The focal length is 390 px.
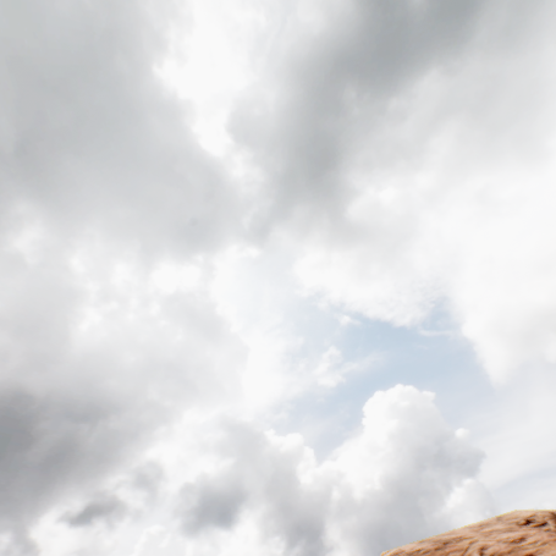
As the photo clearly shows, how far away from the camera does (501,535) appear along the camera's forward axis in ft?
53.4

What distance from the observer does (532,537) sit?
1553 cm

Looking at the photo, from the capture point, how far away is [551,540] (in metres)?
14.8

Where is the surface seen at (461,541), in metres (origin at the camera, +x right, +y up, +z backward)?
(7.99, -11.75, -16.25)

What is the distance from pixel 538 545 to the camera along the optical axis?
48.0 feet

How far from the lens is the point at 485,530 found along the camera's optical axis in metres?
17.5

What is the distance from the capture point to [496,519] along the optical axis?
746 inches

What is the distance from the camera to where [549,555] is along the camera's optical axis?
13808 mm

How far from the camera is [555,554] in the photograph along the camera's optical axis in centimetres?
1378

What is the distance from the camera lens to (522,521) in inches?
684
